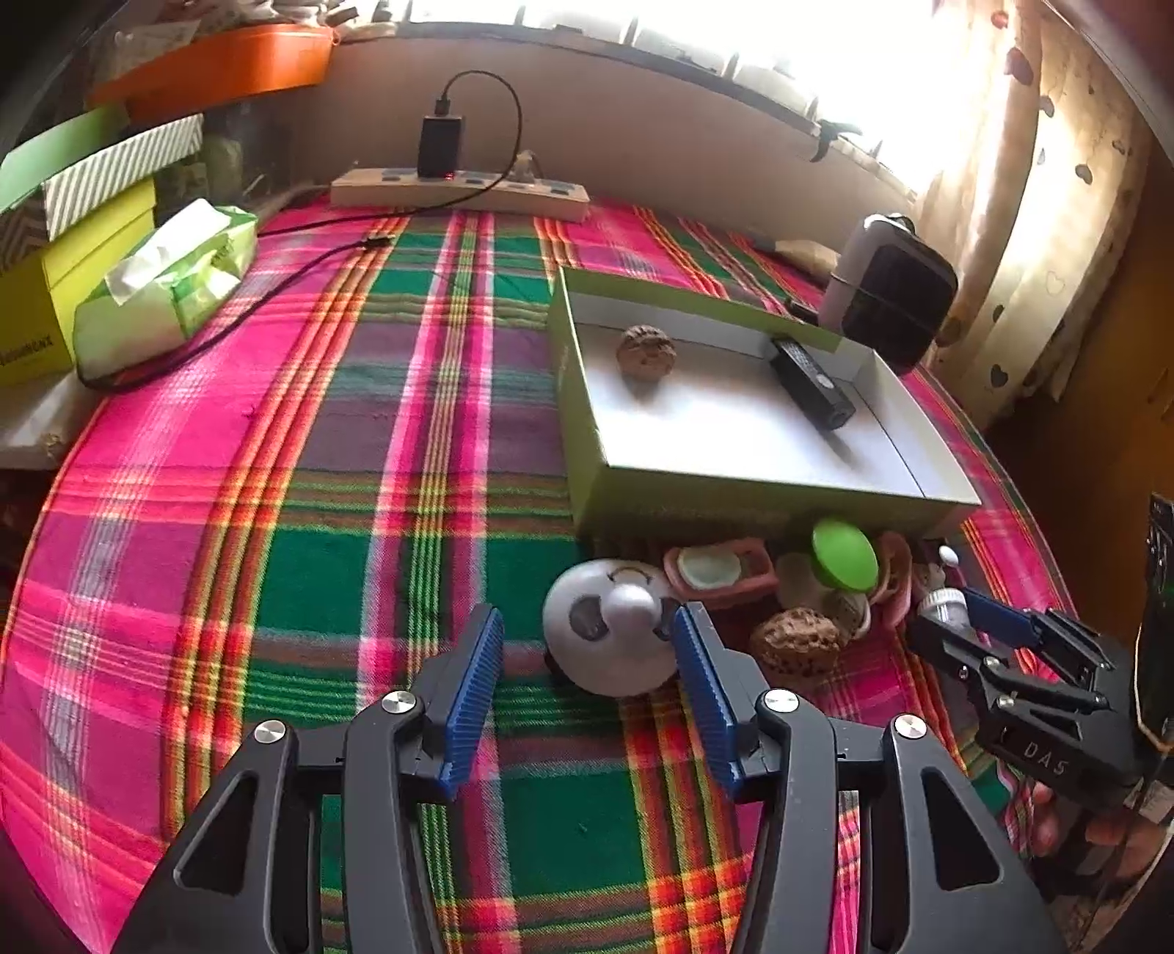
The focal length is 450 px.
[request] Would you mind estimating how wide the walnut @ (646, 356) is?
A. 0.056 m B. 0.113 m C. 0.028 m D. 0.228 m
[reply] C. 0.028 m
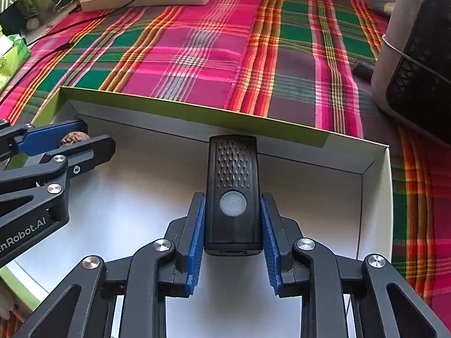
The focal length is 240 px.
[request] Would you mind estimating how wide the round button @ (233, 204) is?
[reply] 0.013 m
